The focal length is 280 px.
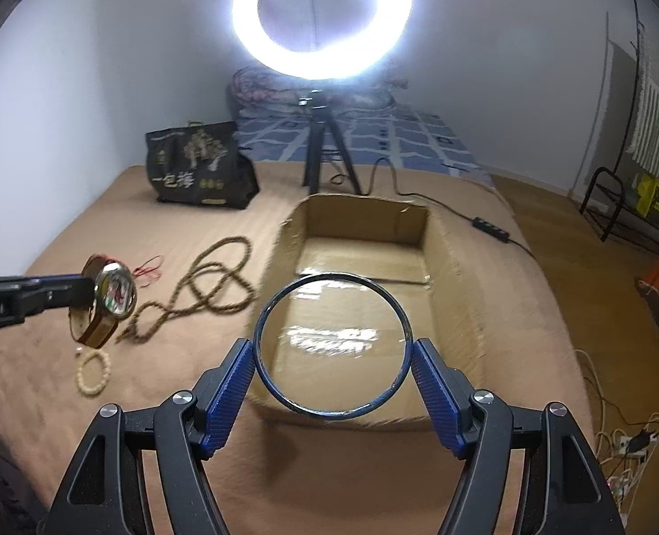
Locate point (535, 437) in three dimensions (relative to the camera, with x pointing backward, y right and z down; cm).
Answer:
(-5.3, 6.1, 5.1)

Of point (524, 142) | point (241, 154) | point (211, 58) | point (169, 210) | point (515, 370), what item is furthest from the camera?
point (524, 142)

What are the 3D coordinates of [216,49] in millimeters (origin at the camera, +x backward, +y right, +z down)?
(-814, -477, -914)

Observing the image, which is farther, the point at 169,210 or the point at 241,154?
the point at 169,210

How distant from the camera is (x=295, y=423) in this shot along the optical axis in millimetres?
192

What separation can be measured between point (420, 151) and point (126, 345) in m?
0.816

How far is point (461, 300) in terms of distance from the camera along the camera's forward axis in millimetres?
222

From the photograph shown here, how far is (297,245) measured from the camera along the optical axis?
1.078ft

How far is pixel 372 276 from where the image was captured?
315 mm

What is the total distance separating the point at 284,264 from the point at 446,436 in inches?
9.40

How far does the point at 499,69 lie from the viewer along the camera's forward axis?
1.022 meters

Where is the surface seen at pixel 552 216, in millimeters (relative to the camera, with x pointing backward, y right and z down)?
(-1143, 1234, -287)

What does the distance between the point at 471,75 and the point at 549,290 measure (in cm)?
144.3

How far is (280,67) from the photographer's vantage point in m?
0.323

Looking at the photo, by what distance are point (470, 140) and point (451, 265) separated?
1.537 m

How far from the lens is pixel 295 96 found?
39.05 inches

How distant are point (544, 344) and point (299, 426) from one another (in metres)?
0.285

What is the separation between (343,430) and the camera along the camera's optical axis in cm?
19.3

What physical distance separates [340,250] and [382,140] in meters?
0.604

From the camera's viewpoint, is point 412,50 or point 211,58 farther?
point 412,50

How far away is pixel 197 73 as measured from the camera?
2.531 feet

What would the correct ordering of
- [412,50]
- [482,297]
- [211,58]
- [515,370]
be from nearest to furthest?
1. [515,370]
2. [482,297]
3. [211,58]
4. [412,50]

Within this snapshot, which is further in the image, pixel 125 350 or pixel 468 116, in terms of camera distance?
pixel 468 116
